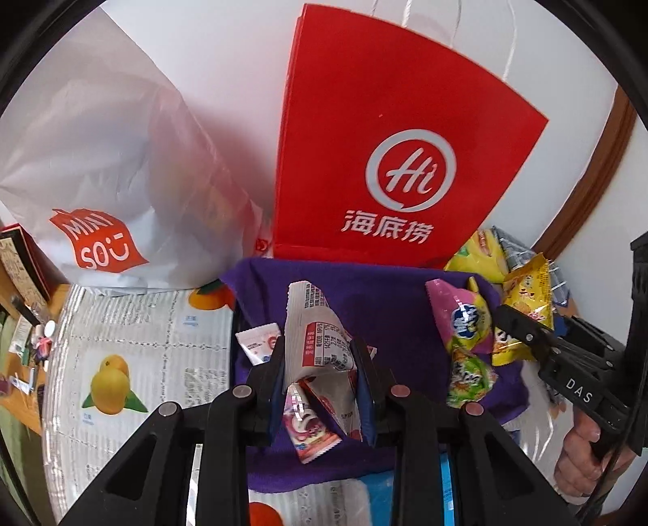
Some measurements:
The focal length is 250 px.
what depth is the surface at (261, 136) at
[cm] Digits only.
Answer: 26
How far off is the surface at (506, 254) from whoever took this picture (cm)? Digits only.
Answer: 35
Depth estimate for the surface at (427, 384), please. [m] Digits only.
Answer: 0.23
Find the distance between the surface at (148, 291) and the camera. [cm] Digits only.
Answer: 24
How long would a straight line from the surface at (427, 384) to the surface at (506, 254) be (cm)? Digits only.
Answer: 29
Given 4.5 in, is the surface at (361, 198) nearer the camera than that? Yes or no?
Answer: No.
